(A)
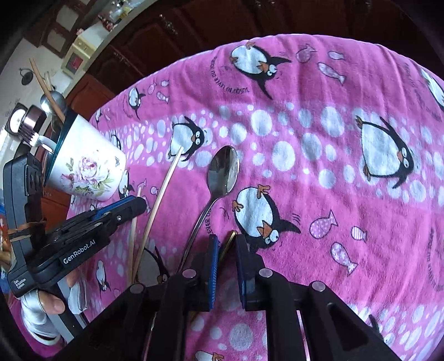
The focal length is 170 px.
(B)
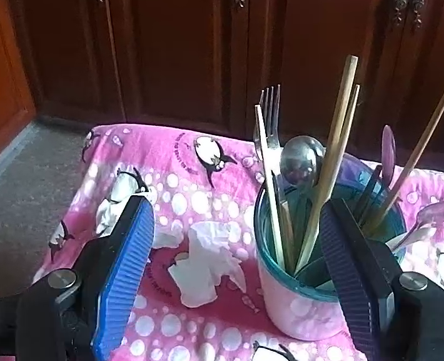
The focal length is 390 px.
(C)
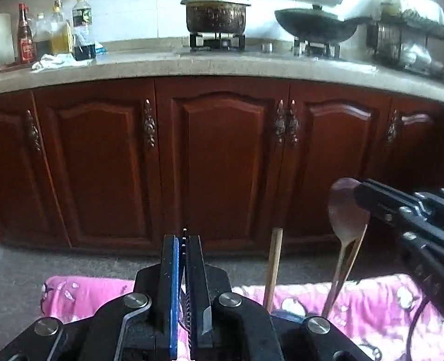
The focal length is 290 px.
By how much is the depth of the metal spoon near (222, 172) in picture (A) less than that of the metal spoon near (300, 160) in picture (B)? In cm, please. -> 16.3
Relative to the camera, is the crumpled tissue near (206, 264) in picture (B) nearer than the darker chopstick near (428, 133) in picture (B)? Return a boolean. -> false
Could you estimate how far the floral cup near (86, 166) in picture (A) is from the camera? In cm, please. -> 17.0
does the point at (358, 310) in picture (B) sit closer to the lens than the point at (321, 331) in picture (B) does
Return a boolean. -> true
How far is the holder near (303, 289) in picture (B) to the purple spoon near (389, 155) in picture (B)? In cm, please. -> 12.2
